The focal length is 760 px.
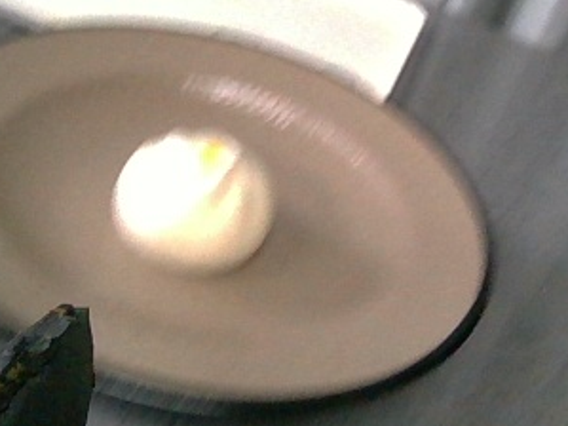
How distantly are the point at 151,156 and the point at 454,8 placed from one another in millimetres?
477

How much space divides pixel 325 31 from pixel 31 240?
325 mm

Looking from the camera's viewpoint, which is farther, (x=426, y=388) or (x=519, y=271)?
(x=519, y=271)

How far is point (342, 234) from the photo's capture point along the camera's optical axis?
31.4cm

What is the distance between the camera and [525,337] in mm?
332

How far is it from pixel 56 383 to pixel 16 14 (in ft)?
1.255

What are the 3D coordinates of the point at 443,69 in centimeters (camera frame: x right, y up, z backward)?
(11.9, 10.7, -55.2)

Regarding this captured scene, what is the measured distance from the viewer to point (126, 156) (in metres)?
0.325

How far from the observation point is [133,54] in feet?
1.138

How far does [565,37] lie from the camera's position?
66.8cm

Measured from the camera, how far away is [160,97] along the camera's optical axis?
348mm

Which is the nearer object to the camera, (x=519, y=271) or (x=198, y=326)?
(x=198, y=326)

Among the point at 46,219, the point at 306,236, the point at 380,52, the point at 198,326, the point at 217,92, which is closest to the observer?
the point at 198,326

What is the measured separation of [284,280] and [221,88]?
0.113m

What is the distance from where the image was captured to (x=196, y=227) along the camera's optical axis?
25.7 cm

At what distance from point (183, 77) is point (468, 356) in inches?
7.06

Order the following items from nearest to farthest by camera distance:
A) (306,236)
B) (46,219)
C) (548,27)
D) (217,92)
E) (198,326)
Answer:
(198,326)
(46,219)
(306,236)
(217,92)
(548,27)

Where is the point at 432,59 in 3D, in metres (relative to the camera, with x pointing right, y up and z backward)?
(0.112, 0.115, -0.559)

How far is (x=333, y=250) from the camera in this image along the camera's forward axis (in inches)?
12.10

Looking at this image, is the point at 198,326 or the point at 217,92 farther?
the point at 217,92

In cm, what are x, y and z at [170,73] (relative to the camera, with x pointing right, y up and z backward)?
(-5.3, 6.6, -35.3)

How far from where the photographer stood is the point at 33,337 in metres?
0.091

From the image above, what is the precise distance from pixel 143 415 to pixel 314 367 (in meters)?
0.062
